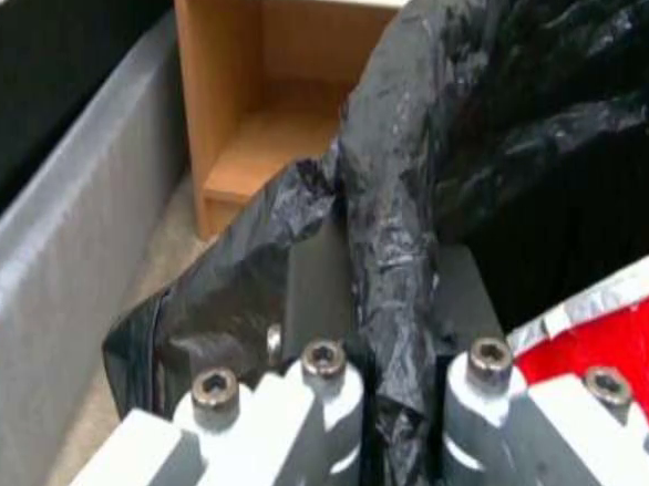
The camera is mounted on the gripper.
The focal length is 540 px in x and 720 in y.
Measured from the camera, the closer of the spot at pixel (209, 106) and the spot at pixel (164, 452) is the spot at pixel (164, 452).
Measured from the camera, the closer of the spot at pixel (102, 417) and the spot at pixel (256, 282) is the spot at pixel (256, 282).
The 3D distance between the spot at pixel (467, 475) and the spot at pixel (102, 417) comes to 56.8 centimetres.
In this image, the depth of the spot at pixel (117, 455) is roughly 7.7 centimetres.
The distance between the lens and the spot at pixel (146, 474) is 7.5 centimetres.
